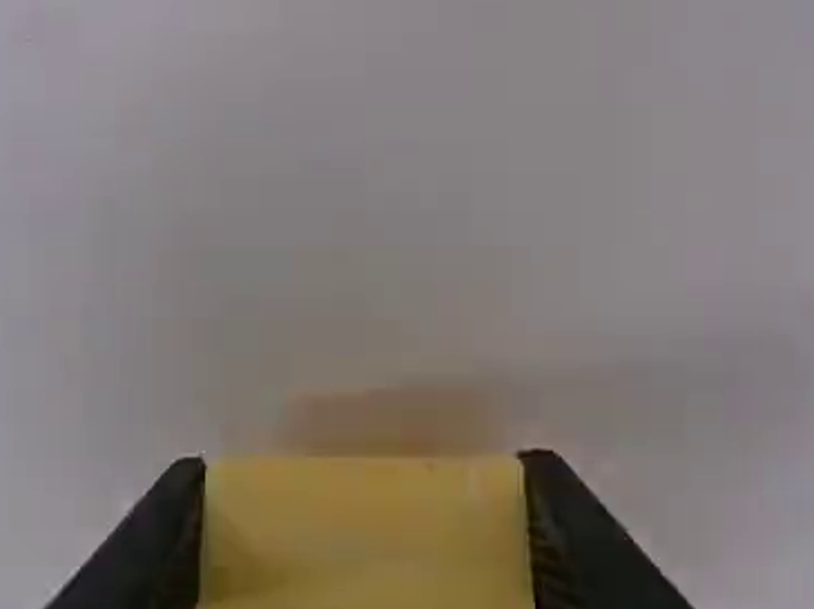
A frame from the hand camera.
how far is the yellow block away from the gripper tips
Approx. 1.3cm.
